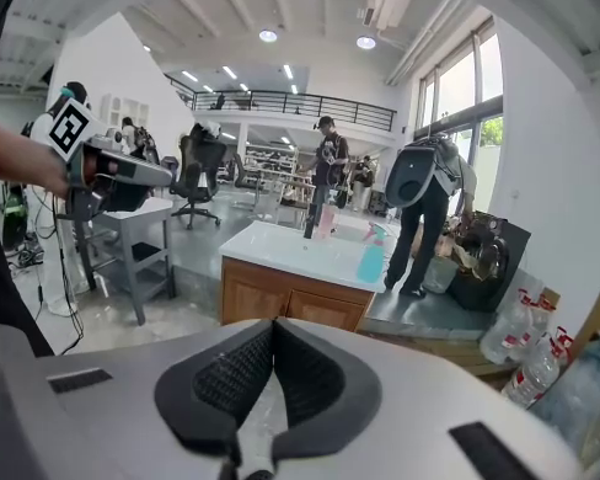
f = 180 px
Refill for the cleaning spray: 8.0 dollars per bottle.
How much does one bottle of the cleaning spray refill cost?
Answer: 8.0 dollars
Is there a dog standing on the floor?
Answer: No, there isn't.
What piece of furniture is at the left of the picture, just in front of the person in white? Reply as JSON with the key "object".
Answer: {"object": "grey table"}
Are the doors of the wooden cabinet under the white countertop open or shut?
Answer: Shut
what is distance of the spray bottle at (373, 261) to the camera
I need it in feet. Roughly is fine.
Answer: 2 feet from the camera.
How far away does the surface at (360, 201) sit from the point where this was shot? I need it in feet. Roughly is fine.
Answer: Close to 20 feet.
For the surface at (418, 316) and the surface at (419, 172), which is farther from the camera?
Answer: The surface at (418, 316), I'd say.
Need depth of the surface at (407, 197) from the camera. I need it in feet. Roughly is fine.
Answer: Estimated at 4 feet.
